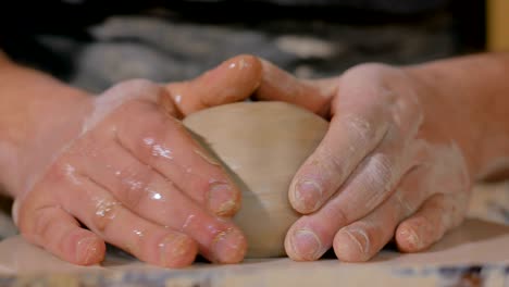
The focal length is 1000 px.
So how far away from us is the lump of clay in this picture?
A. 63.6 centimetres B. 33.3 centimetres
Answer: A
